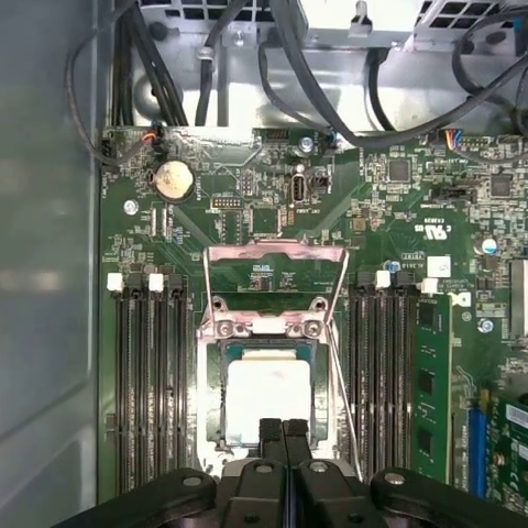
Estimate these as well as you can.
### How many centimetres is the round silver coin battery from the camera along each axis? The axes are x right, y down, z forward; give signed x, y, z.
(-4.5, -4.7, 23.0)

